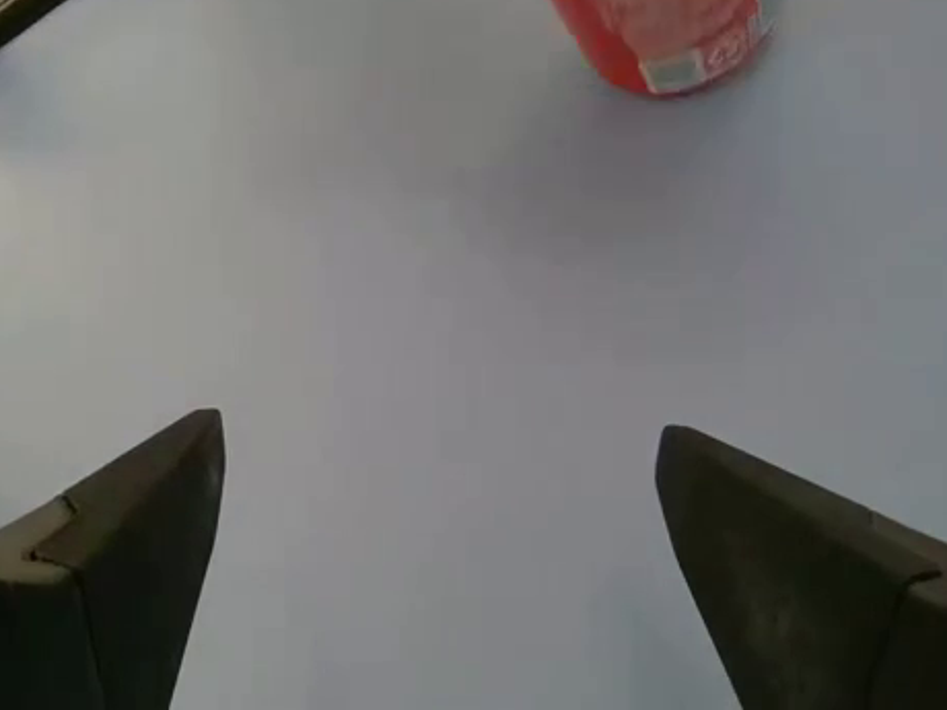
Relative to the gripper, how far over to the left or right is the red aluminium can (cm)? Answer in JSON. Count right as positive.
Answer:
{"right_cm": 7.0}
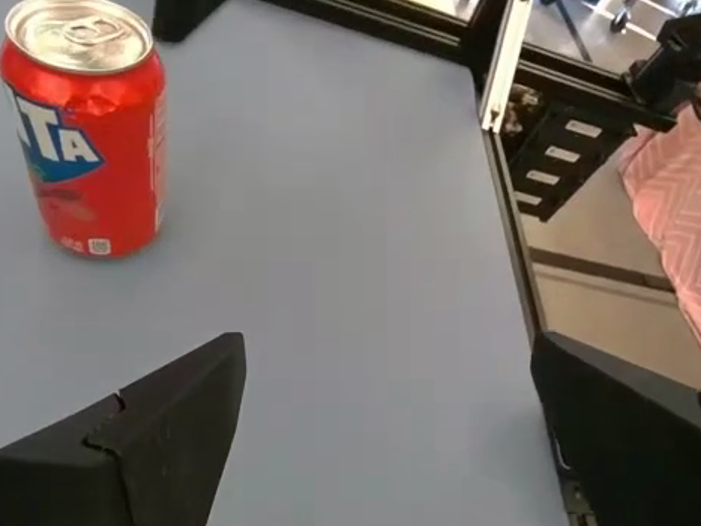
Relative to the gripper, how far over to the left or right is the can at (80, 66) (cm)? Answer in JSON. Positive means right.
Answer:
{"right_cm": -11.6}
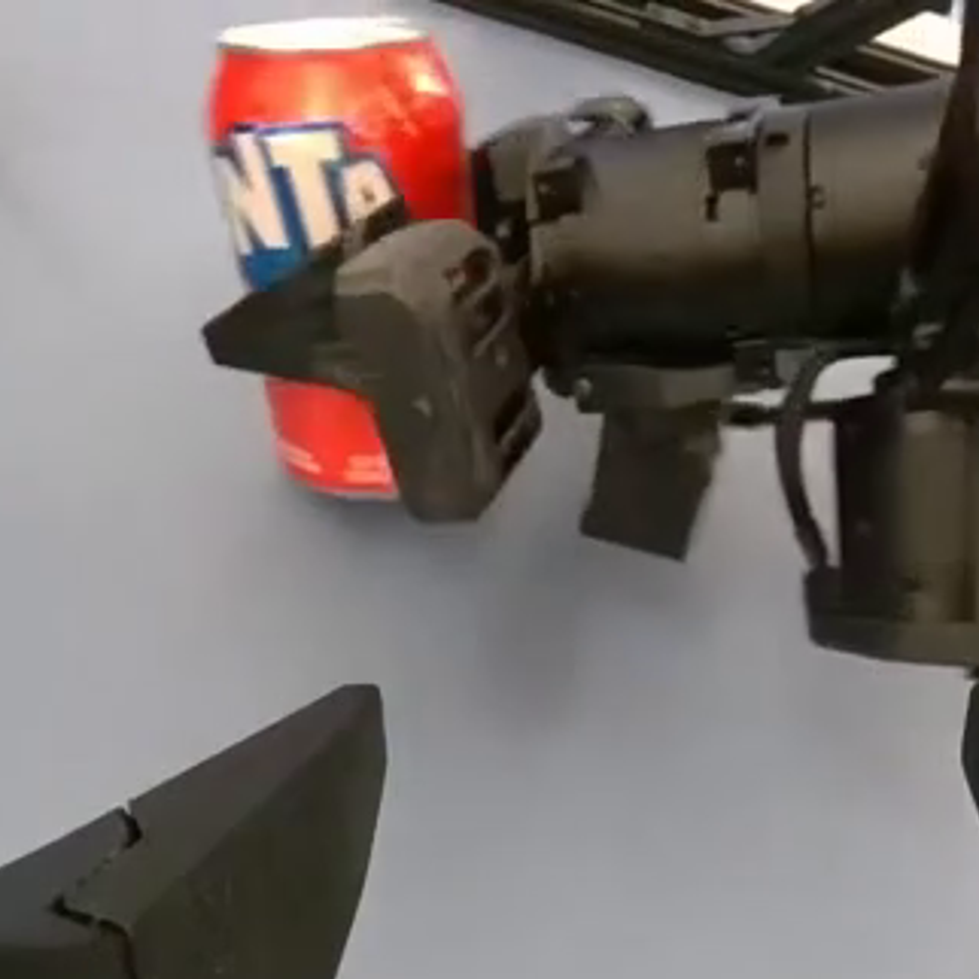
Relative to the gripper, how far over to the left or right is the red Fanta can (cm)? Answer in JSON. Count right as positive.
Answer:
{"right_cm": -6.6}
